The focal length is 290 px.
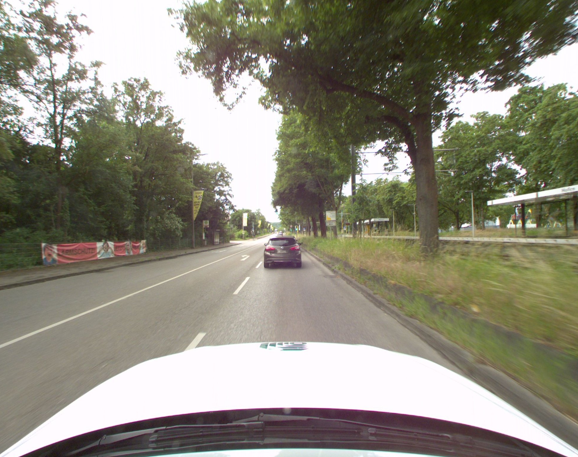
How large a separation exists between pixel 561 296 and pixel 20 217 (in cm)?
2046

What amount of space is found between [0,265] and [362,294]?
1393 centimetres

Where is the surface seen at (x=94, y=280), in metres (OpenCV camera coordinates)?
(-7.05, 1.85, 10.15)

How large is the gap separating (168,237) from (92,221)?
12.3 m

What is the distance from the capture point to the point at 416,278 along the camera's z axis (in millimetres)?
5745

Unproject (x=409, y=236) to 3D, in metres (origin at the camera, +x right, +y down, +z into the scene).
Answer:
(4.42, 0.31, 10.73)

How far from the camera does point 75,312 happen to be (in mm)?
5666

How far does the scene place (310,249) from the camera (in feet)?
81.1

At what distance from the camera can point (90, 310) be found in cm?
580

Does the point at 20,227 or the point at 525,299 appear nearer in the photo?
the point at 525,299

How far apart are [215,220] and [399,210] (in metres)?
29.5

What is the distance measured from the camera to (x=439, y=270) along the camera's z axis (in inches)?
208

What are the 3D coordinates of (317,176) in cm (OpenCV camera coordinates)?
(248, -442, 2527)

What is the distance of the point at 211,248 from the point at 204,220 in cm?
1169

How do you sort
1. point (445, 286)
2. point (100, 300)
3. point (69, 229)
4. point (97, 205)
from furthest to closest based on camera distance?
point (97, 205) > point (69, 229) > point (100, 300) > point (445, 286)

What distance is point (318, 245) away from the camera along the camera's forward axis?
70.3 ft

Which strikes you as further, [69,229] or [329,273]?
[69,229]

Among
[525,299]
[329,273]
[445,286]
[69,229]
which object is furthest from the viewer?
[69,229]

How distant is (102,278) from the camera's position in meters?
10.6

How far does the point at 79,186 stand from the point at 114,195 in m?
4.33

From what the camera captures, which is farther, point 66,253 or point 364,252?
point 66,253

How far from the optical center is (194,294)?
7280 mm

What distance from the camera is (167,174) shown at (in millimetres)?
24341
